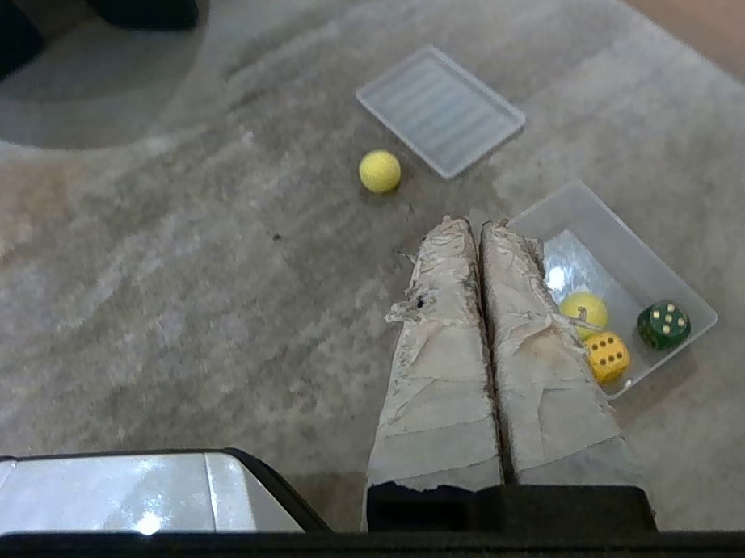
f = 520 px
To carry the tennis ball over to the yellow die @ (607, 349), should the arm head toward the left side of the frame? no
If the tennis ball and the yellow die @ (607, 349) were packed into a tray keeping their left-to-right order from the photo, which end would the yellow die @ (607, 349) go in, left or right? right
